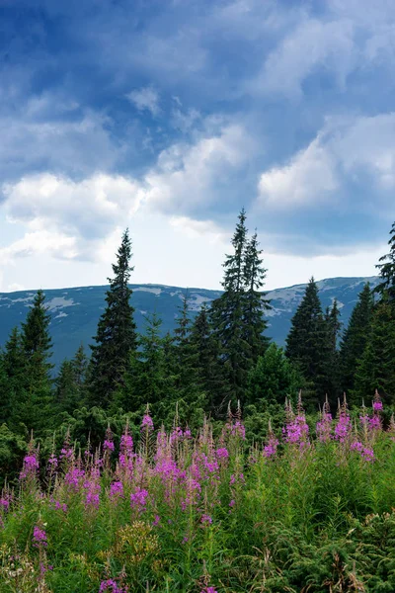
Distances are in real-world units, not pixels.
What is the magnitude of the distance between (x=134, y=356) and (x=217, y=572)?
1925cm

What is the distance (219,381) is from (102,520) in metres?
30.3

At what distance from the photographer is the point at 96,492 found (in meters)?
5.25

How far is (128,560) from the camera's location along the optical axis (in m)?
3.97

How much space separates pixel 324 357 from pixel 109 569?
44.6m

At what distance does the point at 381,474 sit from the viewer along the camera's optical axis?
206 inches

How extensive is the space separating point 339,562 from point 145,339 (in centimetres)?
1777

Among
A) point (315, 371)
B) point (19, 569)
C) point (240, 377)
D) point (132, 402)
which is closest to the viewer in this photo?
point (19, 569)

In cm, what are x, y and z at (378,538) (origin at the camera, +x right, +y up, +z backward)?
(193, -257, -421)

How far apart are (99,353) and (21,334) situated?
10510 millimetres

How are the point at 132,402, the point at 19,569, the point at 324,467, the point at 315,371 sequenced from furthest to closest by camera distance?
the point at 315,371 > the point at 132,402 > the point at 324,467 > the point at 19,569

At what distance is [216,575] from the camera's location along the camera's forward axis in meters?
3.92

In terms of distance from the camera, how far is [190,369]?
31047mm

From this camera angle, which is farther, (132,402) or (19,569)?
(132,402)

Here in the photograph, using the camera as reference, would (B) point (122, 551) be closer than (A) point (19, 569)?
No

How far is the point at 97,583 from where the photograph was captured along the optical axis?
156 inches

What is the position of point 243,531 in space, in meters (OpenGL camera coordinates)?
(0.53, -2.73, -4.59)

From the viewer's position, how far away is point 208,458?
563 cm

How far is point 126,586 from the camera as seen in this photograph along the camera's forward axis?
349 cm

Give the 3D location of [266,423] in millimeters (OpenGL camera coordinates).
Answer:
(2015, -3726, -11586)

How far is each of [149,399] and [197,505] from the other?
15.1m

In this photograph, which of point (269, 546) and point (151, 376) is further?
point (151, 376)

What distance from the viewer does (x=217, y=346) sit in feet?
120
